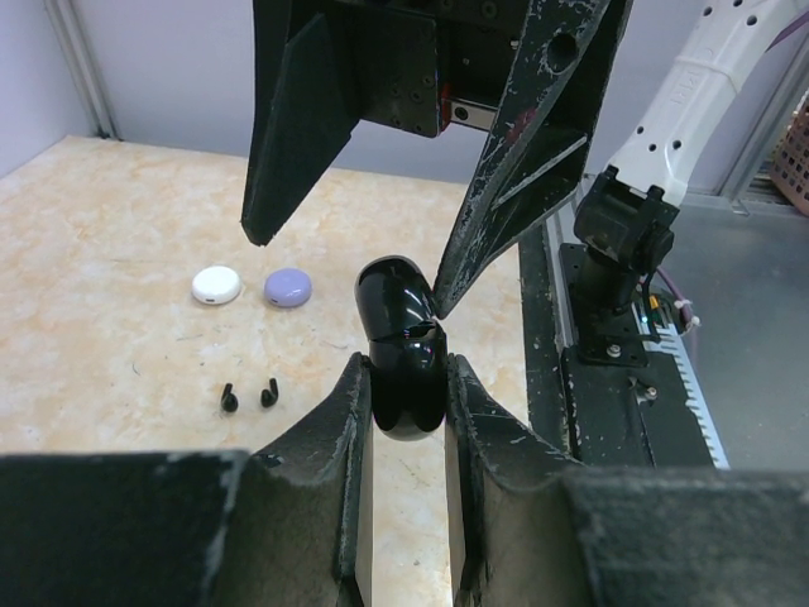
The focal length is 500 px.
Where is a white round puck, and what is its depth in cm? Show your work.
Position in the image: (218, 285)
Edges: (192, 285), (240, 285)
Size in pixels = 240 - 192 = 48 px
Real size ≈ 4.9 cm
Depth = focal length × real size / size in pixels = 500 × 4.9 / 48 = 51.0 cm
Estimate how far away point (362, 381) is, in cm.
13.4
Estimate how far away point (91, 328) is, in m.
0.481
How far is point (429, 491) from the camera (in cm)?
38.5
